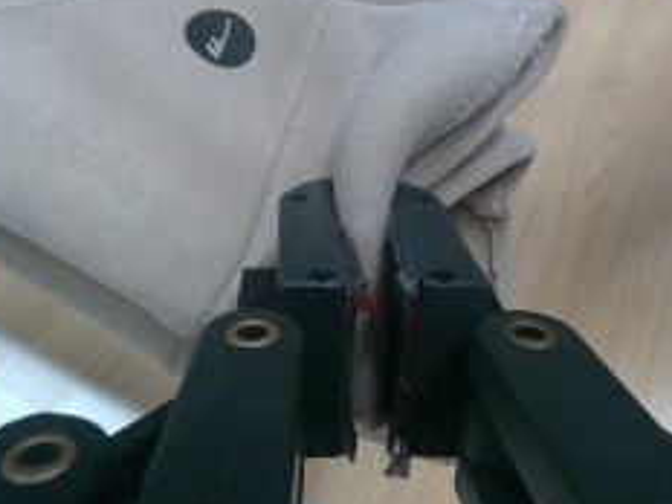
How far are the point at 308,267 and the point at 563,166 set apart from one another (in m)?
0.341

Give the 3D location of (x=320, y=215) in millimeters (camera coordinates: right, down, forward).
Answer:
(-3, -6, 97)

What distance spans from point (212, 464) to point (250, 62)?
110 millimetres

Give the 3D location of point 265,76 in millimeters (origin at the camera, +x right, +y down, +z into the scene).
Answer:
(-17, -41, 142)

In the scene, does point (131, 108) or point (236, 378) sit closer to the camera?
point (236, 378)

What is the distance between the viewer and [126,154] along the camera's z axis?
124 millimetres

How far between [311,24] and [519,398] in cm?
11.4

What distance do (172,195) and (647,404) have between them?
26.8 cm

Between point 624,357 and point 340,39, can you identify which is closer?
point 340,39

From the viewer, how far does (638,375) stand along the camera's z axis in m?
0.314

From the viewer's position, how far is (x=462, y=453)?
3.32 inches

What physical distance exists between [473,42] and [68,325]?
1.052ft

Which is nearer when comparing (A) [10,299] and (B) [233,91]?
(B) [233,91]

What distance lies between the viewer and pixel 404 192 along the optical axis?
11.2 centimetres

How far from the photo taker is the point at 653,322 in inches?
12.91

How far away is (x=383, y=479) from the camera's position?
0.984 ft

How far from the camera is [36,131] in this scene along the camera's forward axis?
0.120 meters

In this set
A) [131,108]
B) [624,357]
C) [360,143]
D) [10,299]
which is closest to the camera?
[360,143]

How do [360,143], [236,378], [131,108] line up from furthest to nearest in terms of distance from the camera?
[131,108] → [360,143] → [236,378]

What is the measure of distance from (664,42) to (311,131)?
0.396m

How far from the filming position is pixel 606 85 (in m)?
0.420

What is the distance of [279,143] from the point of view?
133 mm

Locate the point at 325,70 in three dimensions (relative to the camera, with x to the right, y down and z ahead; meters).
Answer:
(-0.003, -0.042, 0.143)
